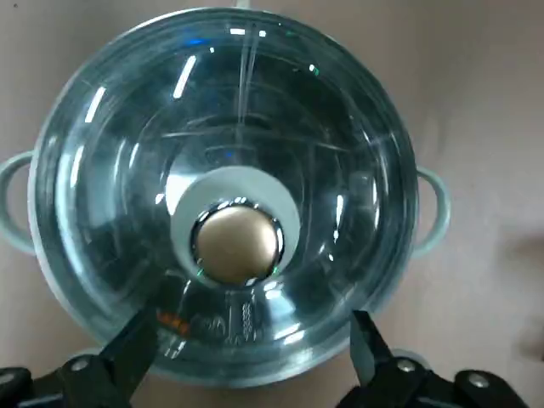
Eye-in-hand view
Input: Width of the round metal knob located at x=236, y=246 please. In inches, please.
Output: 1.4
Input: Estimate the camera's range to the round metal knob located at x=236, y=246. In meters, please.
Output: 0.147
